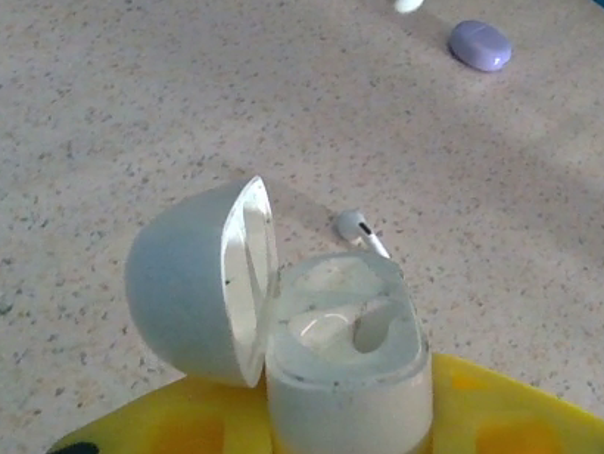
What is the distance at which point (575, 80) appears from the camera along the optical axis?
0.467m

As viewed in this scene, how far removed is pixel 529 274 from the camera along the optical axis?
0.307 meters

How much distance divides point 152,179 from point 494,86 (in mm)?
274

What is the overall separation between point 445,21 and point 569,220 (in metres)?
0.214

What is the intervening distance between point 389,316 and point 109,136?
0.243m

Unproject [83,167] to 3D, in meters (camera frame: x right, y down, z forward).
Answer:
(-0.101, -0.028, 0.273)

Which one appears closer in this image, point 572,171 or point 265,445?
point 265,445

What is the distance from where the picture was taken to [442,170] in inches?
13.48

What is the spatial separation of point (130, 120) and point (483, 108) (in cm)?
24.2

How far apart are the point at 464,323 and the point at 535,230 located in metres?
0.092

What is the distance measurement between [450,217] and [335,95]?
0.356 feet

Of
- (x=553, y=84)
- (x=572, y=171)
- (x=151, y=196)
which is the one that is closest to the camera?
(x=151, y=196)

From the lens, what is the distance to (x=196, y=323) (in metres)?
0.066

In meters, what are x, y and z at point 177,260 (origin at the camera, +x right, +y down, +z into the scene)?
(-0.014, 0.004, 0.067)

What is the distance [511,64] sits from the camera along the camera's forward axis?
1.482ft

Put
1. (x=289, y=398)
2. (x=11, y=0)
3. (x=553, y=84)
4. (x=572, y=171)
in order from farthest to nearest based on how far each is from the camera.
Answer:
1. (x=553, y=84)
2. (x=572, y=171)
3. (x=11, y=0)
4. (x=289, y=398)

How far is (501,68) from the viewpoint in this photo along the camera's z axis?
17.40 inches

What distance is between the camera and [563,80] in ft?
1.513

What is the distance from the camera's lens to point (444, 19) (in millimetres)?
467

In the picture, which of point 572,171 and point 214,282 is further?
point 572,171

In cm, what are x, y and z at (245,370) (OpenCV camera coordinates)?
(-0.6, 1.7, 6.9)

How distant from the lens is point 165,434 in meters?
0.072

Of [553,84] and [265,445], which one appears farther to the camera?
[553,84]
